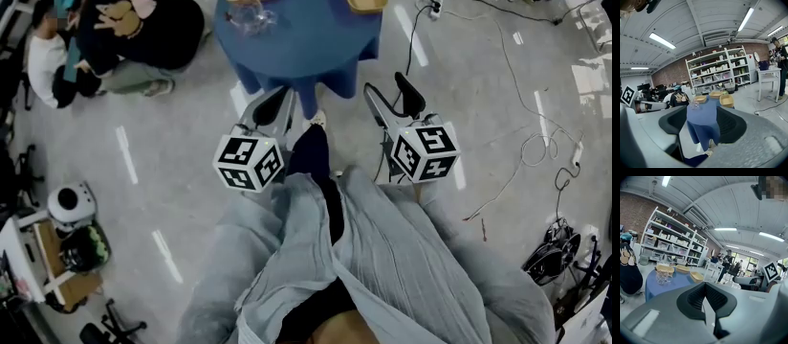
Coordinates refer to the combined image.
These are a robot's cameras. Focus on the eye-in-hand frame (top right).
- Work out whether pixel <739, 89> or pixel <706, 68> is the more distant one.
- pixel <706, 68>
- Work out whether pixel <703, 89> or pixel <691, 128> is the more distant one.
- pixel <703, 89>
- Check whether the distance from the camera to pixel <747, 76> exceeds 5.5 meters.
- no
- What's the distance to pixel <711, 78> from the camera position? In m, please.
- 2.14 meters
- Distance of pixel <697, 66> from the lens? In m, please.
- 2.39 meters
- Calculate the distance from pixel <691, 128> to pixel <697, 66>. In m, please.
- 2.40 meters
